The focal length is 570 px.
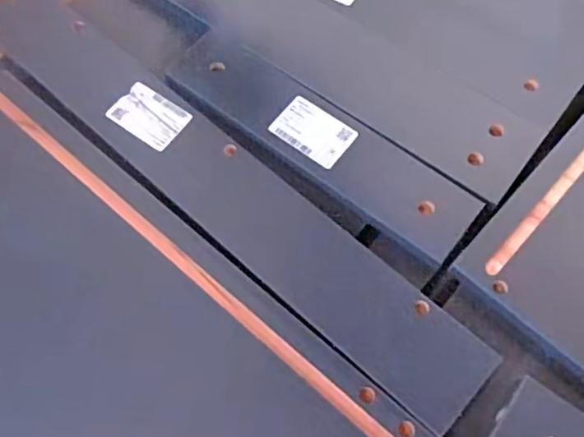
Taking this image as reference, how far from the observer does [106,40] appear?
50.6cm

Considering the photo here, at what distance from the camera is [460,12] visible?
0.498 meters

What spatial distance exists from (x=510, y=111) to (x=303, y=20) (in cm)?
19.3

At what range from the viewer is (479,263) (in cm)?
40.9

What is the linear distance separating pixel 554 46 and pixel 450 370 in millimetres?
291

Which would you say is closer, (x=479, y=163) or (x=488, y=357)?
(x=488, y=357)

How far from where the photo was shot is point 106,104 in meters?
0.476

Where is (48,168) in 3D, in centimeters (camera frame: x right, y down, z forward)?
(-19.5, -4.0, 45.9)

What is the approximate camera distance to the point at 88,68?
49.1 centimetres

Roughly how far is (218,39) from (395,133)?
17.6cm

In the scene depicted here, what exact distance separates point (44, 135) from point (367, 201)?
26.6cm

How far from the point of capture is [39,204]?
17.68 inches

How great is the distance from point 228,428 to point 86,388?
104mm

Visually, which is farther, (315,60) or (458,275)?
(315,60)

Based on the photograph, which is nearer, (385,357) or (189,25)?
(385,357)

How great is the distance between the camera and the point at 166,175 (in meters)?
0.441

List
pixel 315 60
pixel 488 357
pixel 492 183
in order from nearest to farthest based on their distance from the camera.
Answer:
1. pixel 488 357
2. pixel 492 183
3. pixel 315 60

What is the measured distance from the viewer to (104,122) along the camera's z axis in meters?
0.466

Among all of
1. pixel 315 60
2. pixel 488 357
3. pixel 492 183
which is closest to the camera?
pixel 488 357

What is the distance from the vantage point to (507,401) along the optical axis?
1.221 ft

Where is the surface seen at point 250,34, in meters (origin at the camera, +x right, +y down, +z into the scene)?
(-0.036, -0.160, 0.499)

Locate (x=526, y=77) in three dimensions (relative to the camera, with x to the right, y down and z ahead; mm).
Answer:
(193, -116, 470)

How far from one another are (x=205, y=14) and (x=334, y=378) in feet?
1.088
